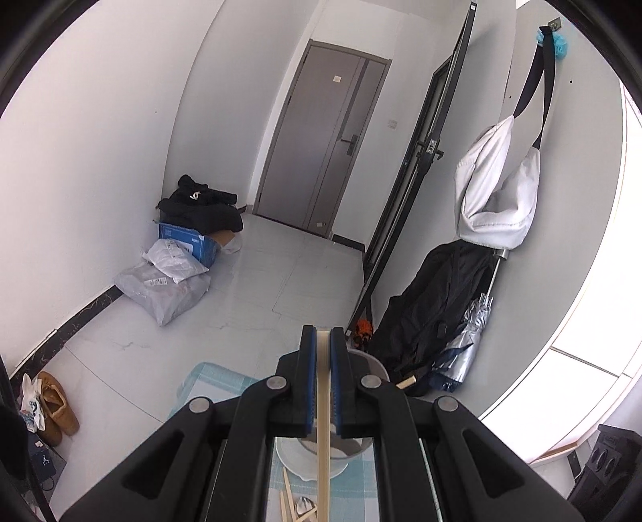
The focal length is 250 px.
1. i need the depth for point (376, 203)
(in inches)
About 93.1 in.
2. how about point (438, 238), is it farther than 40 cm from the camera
Yes.
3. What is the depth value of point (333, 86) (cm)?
That's 190.7 cm.
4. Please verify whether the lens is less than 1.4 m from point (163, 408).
Yes.
